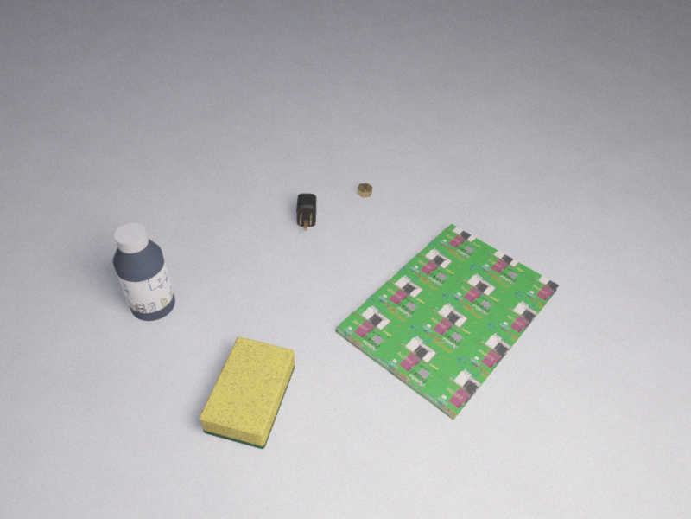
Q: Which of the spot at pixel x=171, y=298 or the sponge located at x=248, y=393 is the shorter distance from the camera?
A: sponge located at x=248, y=393
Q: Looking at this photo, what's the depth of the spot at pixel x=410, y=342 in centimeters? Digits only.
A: 60.5
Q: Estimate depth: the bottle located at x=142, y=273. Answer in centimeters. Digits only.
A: 56.5
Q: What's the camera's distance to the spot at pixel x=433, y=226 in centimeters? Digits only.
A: 74.7
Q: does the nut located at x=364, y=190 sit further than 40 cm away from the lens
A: Yes
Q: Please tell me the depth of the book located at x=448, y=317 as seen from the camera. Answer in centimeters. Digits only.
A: 63.0
